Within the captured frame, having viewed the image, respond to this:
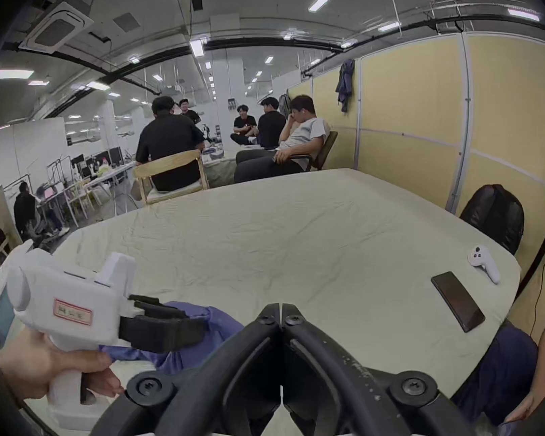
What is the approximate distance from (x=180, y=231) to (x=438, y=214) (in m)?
0.986

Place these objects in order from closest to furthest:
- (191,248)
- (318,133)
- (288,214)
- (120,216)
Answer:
(191,248)
(288,214)
(120,216)
(318,133)

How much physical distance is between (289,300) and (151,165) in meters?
1.223

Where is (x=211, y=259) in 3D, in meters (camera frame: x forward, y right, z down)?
(0.503, -0.169, 0.112)

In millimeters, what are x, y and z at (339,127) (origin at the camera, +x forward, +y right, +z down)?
(1728, 670, -928)

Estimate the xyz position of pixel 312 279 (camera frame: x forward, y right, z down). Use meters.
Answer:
(0.400, 0.088, 0.135)

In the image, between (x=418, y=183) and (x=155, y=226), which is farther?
(x=418, y=183)

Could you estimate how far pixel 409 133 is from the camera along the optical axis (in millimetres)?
945

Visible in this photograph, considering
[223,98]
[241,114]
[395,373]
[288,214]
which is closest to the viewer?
[395,373]

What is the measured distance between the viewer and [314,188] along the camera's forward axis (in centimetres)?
89.5

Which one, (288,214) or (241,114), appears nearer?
(288,214)

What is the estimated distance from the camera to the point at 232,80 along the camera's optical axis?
520.1cm

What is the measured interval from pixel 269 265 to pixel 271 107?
8.451 ft

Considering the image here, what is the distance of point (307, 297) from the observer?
357 millimetres

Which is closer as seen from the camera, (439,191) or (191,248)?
(191,248)

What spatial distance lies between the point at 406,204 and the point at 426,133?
614 mm

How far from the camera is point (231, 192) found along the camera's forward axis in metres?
0.967

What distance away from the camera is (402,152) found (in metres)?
1.054

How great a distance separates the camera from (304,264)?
0.444 m

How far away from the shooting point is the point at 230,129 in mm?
5864

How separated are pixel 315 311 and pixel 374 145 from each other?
143.9 centimetres

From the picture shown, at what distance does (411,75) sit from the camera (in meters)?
0.767

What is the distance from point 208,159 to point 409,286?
2156 millimetres
